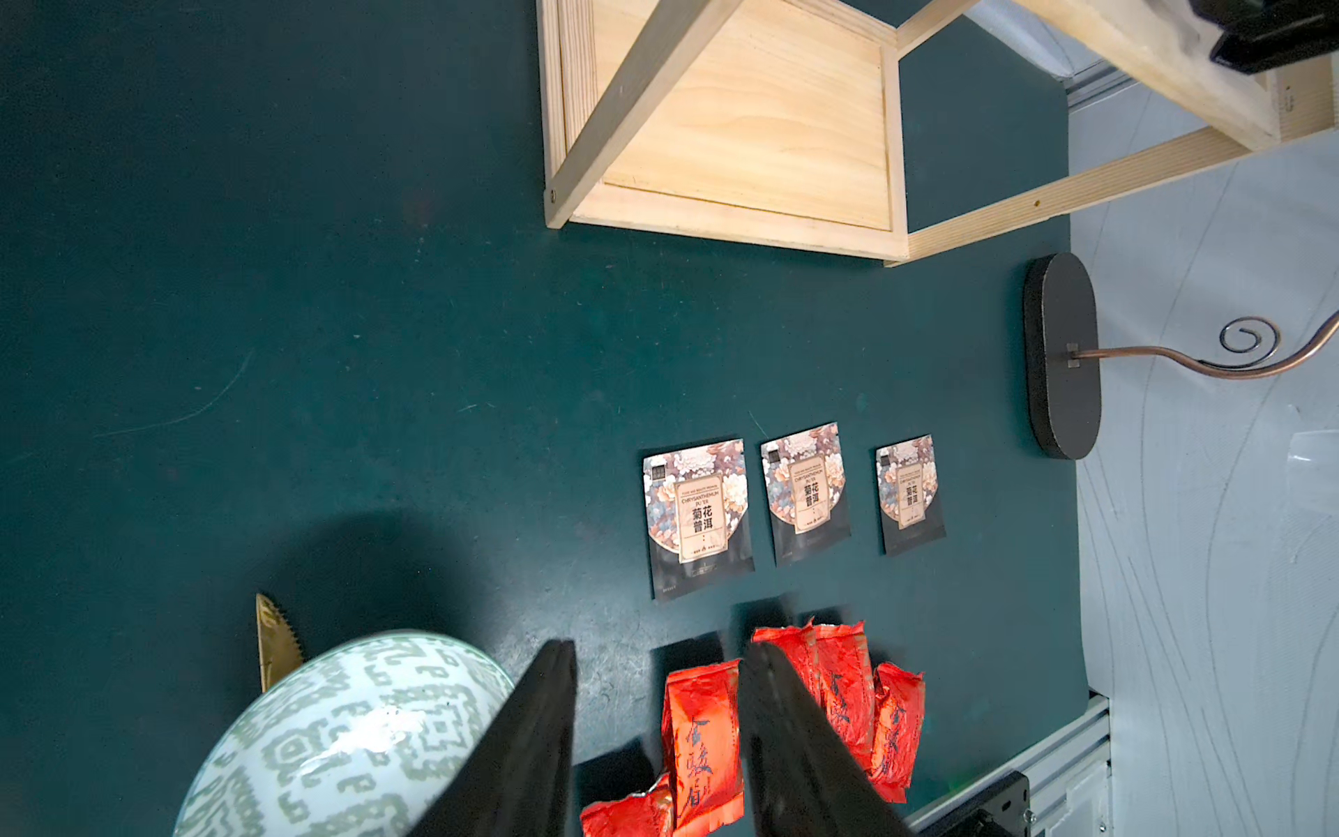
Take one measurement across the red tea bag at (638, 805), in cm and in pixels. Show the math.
True span ~ 4.7 cm
Opposite edges: (590, 805), (672, 805)
Span in the image = 672 - 590 = 82 px
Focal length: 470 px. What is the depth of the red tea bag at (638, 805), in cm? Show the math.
Distance from the camera = focal length * true span / span in the image = 470 * 4.7 / 82 = 26.9 cm
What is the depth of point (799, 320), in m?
0.359
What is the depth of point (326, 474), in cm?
22.0
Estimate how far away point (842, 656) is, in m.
0.344
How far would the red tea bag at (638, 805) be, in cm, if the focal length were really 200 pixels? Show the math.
Distance from the camera = focal length * true span / span in the image = 200 * 4.7 / 82 = 11.5 cm
